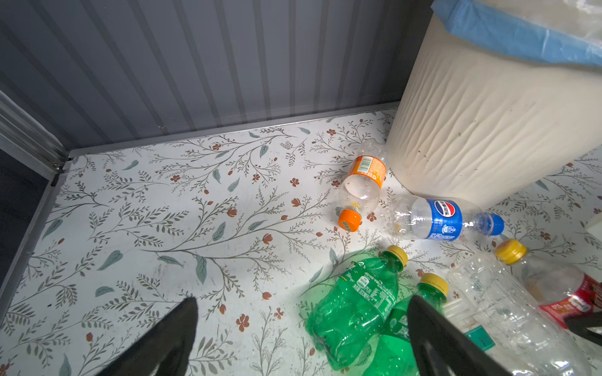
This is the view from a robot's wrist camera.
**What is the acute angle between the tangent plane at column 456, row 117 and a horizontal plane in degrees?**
85

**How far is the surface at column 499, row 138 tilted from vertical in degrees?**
1

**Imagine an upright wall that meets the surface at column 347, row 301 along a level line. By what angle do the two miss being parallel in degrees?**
74

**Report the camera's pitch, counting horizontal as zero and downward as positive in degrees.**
56

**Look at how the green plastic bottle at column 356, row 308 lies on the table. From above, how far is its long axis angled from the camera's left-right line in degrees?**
43

